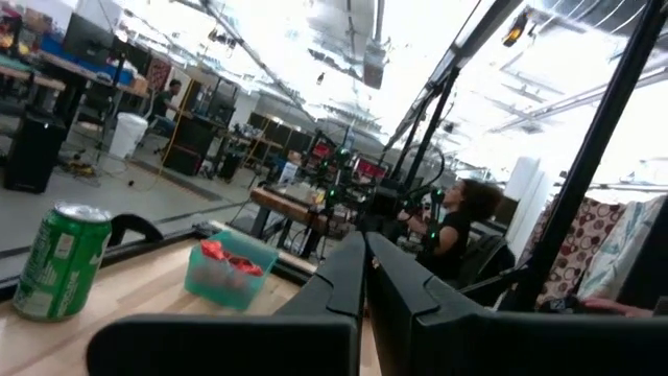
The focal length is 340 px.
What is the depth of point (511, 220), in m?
4.67
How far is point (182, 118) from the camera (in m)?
5.37
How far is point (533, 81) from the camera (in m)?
4.08
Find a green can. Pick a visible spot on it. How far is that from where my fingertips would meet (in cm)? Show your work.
Where the fingertips would meet: pixel (367, 250), depth ~ 11.0 cm
Green can: pixel (61, 266), depth ~ 35.5 cm
Ahead = object depth - fingertip depth = 35.5 - 11.0 = 24.5 cm
Right of the fingertips ~ -30.2 cm
Down from the fingertips ~ 6.1 cm
Straight-line distance = sqrt(ahead**2 + right**2 + down**2) = sqrt(24.5**2 + (-30.2)**2 + 6.1**2) = 39.4 cm
